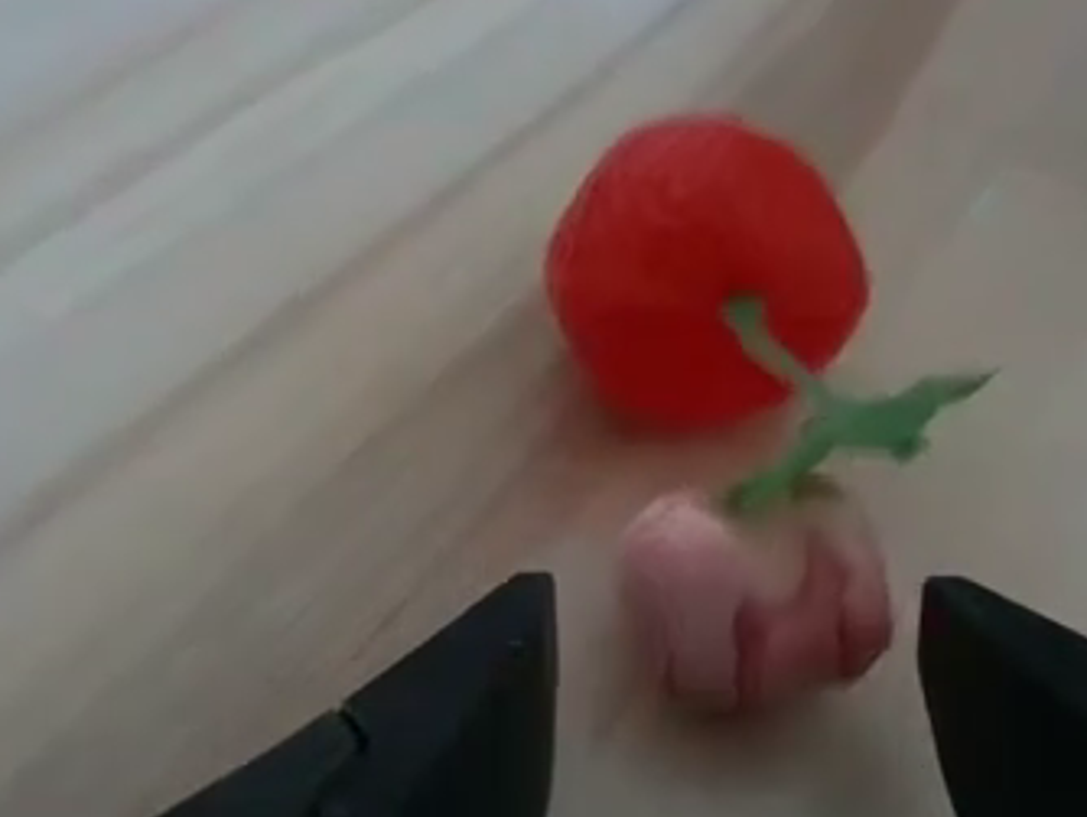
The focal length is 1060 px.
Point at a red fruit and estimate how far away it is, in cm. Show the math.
Location: (704, 265)
Edge pixels: (629, 130), (770, 412)
Size in pixels = √((770 − 629)² + (412 − 130)²) = 315 px
True size ≈ 3.9 cm
Depth = focal length × true size ÷ size in pixels = 1060 × 3.9 ÷ 315 = 13.1 cm
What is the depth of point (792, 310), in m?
0.125
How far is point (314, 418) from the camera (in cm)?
13.4
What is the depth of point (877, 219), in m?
0.171
